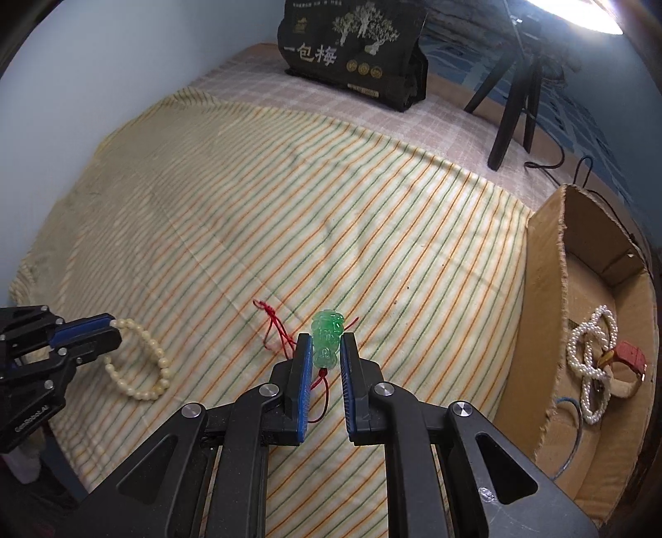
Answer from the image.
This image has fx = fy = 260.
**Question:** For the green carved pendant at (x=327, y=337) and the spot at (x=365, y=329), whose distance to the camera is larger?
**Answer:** It would be the spot at (x=365, y=329).

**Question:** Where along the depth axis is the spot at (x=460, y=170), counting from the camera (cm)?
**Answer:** Depth: 19.9 centimeters.

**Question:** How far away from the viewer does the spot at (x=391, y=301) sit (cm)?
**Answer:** The depth is 15.8 centimeters.

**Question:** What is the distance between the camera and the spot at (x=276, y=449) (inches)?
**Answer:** Close to 4.9 inches.

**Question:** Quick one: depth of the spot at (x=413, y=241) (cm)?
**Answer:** Depth: 17.8 centimeters.

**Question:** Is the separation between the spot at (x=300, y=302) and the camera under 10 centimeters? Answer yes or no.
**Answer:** No.

